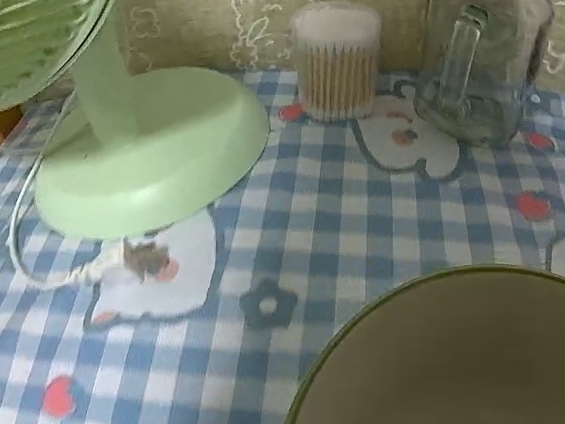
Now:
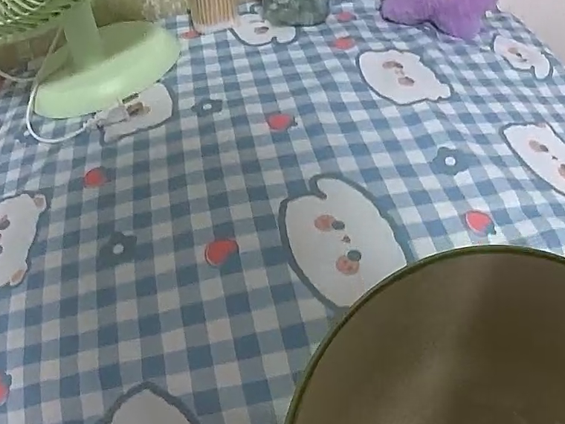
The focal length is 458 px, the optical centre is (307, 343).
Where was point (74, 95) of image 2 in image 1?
[80, 200]
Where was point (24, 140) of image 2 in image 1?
[1, 256]
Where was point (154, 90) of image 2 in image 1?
[195, 226]
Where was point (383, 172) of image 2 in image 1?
out of view
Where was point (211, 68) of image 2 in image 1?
[302, 204]
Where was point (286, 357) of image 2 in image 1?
out of view
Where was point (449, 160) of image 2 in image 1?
out of view
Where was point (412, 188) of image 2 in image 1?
out of view
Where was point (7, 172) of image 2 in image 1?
out of view
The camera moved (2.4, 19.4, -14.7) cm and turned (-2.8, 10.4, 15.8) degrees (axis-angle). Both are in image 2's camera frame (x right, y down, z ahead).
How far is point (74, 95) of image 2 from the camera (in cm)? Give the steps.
In image 1: (80, 200)
Lens distortion: too large to triangulate
Depth by eye ≈ 36.2 cm
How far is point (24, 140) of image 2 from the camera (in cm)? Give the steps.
In image 1: (1, 256)
Lens distortion: too large to triangulate
Depth by eye ≈ 35.7 cm
